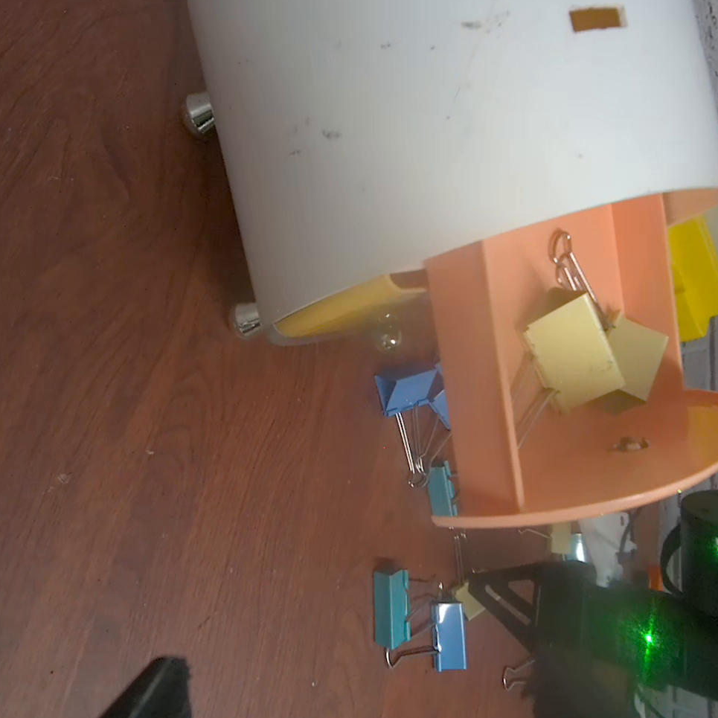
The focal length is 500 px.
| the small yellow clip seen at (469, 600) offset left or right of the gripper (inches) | 4 to the right |
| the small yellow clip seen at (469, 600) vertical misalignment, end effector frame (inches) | 11 down |
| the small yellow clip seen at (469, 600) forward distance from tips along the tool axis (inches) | 10 |
